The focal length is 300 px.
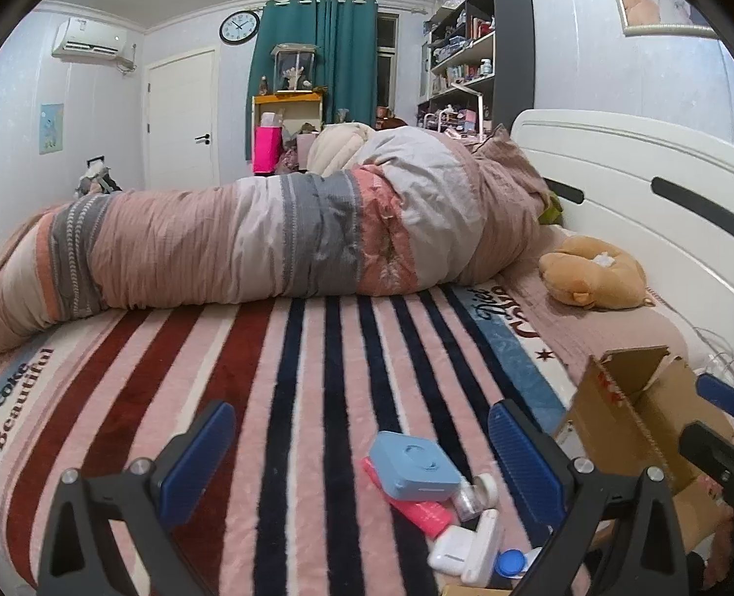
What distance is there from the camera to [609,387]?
7.43 inches

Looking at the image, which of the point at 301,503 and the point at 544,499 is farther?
the point at 301,503

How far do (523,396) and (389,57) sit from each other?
3146 mm

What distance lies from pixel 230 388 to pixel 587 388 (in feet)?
1.462

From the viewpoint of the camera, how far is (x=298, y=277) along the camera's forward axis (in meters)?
0.566

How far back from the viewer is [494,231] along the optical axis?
0.595 metres

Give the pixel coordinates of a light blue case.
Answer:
(413, 468)

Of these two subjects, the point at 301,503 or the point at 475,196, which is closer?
the point at 301,503

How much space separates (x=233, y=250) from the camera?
1.671ft

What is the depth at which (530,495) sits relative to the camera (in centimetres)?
6.8

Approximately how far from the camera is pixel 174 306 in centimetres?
53.8

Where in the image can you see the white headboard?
(658, 188)

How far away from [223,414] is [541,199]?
823 millimetres

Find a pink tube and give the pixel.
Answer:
(420, 509)

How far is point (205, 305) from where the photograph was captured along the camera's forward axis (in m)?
0.568

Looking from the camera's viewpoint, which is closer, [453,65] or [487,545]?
[487,545]

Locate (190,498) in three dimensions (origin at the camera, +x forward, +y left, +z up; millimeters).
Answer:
(62, 52, -58)

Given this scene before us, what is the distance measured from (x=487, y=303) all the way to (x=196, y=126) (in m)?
3.154

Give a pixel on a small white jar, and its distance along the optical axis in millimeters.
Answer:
(477,495), 248 millimeters

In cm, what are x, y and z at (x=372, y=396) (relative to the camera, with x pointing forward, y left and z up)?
(40.1, -0.7, -13.6)

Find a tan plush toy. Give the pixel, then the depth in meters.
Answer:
(592, 276), 0.471 meters

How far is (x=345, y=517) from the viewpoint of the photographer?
0.794 ft
